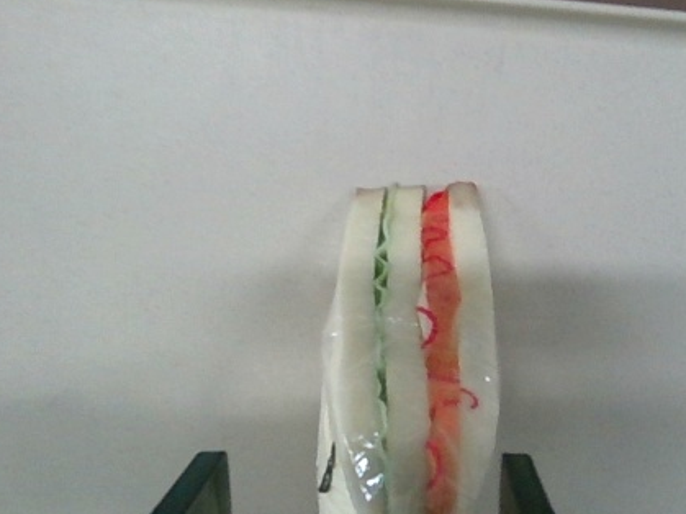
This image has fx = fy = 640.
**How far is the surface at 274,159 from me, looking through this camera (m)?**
0.241m

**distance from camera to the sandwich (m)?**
0.182m

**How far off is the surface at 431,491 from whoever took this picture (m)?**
0.178m

